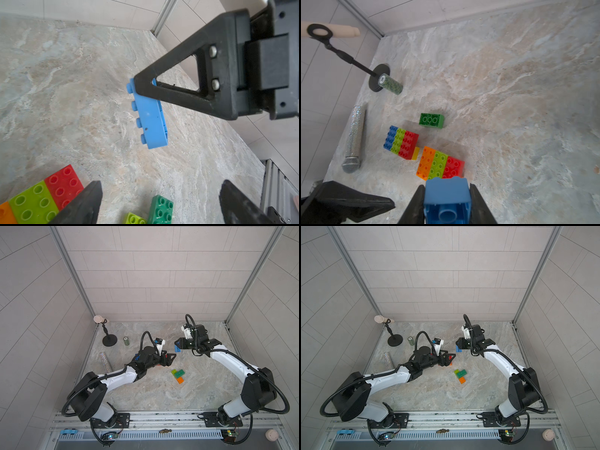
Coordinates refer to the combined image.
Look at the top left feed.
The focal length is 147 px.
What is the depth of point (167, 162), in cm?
32.3
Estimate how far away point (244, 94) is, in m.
0.10
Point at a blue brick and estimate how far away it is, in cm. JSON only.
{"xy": [149, 121], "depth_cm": 14.1}
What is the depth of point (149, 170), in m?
0.29
